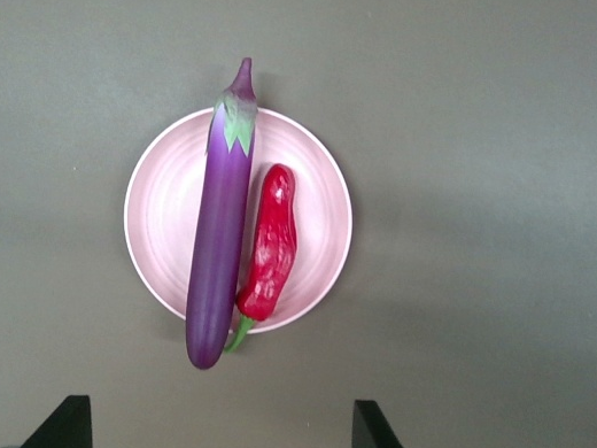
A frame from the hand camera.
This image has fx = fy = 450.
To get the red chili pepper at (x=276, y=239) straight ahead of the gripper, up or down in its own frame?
up
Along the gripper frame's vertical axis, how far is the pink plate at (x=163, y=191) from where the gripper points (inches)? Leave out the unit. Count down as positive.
-3.9
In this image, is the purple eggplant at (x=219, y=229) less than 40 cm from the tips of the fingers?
Yes
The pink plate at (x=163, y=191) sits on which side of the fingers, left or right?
left
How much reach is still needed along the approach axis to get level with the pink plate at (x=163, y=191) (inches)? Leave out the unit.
9.7
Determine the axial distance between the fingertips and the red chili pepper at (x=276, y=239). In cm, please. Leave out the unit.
21.2
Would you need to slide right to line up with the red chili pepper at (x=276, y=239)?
Yes
